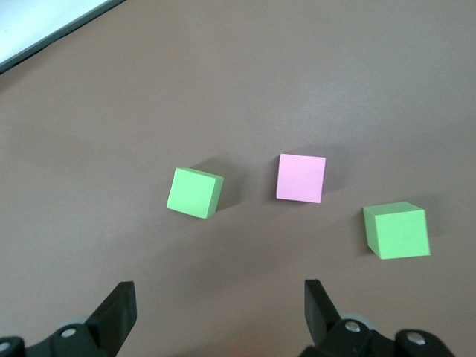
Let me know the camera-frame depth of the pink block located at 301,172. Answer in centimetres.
The pink block located at 301,172 appears at a camera distance of 37.9 cm.
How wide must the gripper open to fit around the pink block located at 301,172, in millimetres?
The width across the pink block located at 301,172 works out to 58 mm.
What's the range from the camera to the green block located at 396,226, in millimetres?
The green block located at 396,226 appears at a camera distance of 368 mm.
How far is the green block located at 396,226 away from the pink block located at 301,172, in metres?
The 3D distance between the green block located at 396,226 and the pink block located at 301,172 comes to 0.139 m.
